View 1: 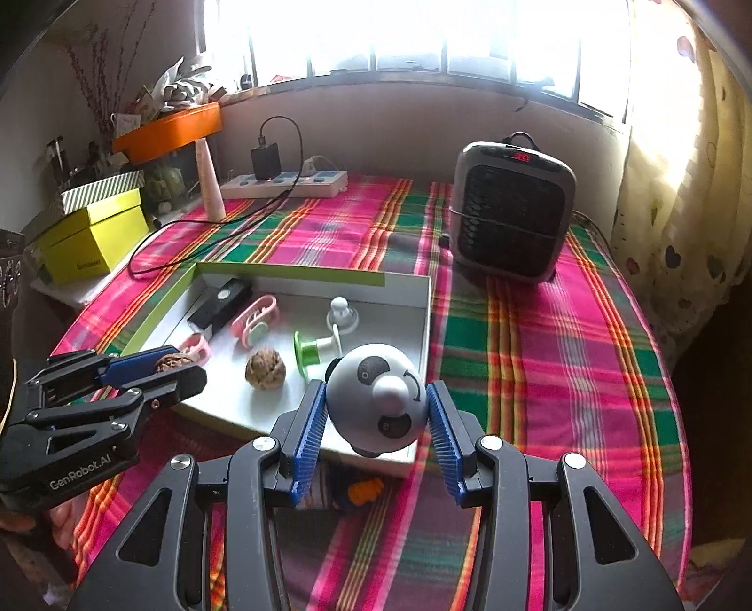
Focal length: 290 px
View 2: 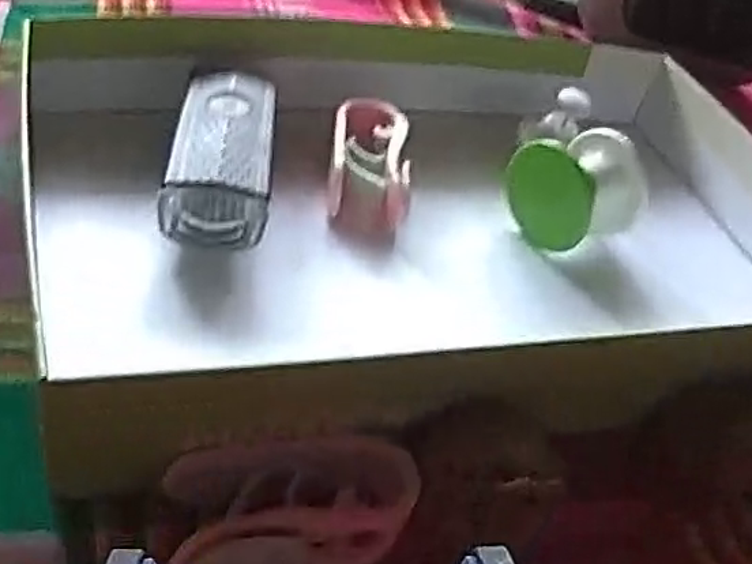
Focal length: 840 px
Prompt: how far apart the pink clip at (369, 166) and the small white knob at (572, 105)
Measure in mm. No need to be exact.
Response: about 75 mm

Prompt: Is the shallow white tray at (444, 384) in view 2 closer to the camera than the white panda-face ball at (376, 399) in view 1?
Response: nope

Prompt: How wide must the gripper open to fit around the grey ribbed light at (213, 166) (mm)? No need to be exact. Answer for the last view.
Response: about 26 mm

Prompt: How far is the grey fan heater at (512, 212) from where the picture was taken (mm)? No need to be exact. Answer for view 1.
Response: about 224 mm

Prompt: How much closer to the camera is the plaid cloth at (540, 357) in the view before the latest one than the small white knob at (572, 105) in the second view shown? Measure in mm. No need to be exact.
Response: 46 mm

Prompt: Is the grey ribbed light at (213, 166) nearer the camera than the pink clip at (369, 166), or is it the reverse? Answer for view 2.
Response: the grey ribbed light

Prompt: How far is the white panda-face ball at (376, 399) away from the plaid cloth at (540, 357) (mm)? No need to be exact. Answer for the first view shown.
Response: about 172 mm

